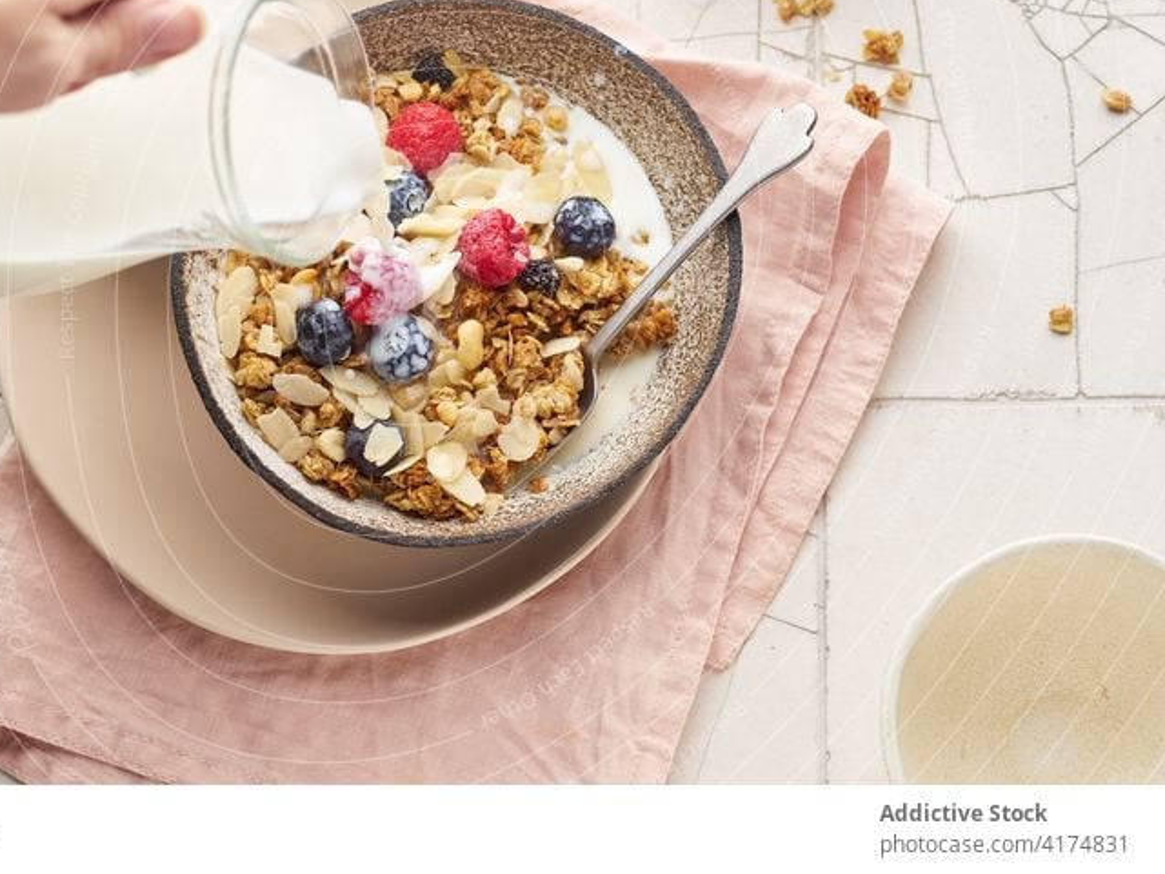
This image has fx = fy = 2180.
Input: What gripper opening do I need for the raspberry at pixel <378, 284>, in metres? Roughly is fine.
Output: roughly 0.02 m
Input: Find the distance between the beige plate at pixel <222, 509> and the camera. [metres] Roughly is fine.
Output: roughly 0.59 m
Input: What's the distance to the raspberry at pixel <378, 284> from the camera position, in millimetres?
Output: roughly 562 mm
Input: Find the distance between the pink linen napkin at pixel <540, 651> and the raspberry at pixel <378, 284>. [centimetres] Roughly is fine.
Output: roughly 12 cm
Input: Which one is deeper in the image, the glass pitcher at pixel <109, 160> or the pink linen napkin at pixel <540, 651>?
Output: the pink linen napkin
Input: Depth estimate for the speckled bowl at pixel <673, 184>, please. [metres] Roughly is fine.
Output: roughly 0.60 m
